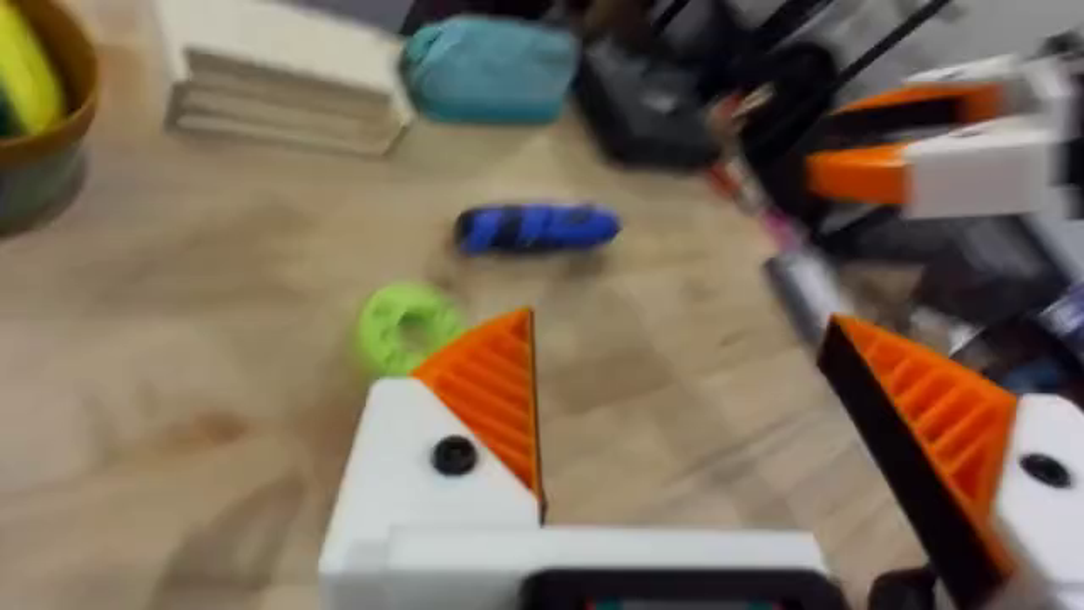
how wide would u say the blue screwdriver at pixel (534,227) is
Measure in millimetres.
48 millimetres.
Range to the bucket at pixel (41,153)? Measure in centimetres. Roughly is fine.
31 centimetres.
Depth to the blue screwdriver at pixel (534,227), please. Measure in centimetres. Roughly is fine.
59 centimetres.
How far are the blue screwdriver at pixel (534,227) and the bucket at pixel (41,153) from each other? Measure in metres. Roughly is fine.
0.37 metres.
